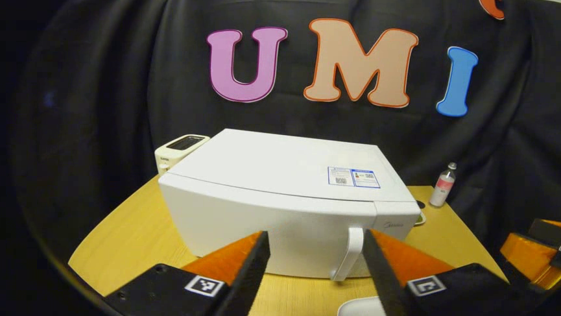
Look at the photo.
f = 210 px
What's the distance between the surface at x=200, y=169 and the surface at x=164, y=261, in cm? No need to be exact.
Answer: approx 30 centimetres
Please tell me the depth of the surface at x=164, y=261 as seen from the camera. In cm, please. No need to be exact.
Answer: The depth is 37 centimetres.
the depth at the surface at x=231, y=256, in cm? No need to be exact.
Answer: I'd estimate 11 centimetres.
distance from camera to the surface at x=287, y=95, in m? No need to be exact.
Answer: Around 0.66 metres.
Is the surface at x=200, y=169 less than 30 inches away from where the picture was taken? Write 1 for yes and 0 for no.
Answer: 1
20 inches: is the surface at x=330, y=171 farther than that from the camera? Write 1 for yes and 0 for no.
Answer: 0
